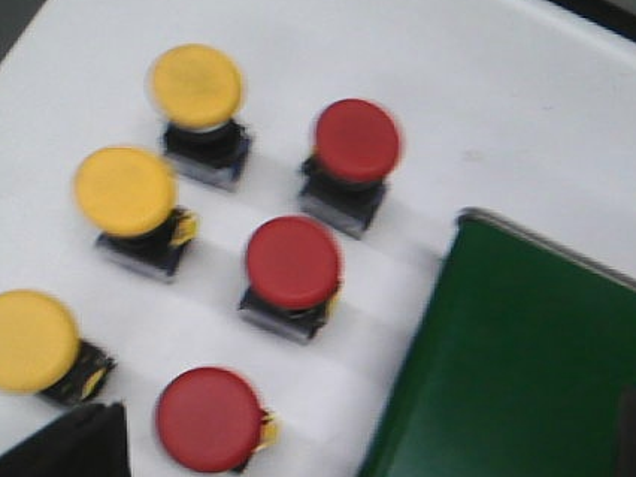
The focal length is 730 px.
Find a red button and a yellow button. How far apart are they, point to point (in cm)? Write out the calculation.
Red button: pixel (209, 416), depth ≈ 26.0 cm
Yellow button: pixel (23, 341), depth ≈ 25.8 cm
Gap in the image plane ≈ 7.0 cm
Depth gap = 26.0 - 25.8 = 0.2 cm
Distance = √(gap in the image plane² + depth gap²) = √(7.0² + 0.2²) = 7.0 cm
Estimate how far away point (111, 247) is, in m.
0.325
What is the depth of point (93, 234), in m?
0.349
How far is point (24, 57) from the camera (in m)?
0.372
